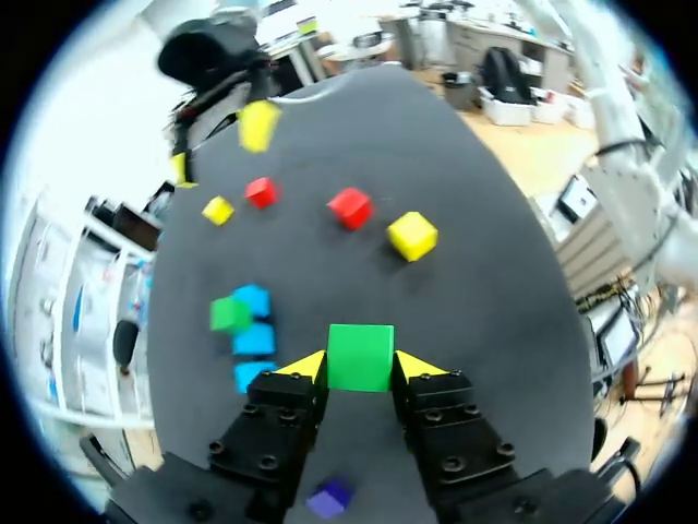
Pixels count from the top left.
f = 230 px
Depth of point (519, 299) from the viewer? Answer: 18.6 cm, roughly.
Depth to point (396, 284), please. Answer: The camera is 22.4 cm from point (396, 284).
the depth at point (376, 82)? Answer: It's about 40.4 cm away.
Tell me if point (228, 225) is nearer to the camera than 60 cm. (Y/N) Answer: Y
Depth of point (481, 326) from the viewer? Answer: Maybe 18.8 cm.
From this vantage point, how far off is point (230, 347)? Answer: Looks like 24.3 cm.
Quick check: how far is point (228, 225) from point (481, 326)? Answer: Somewhere around 37.4 cm.
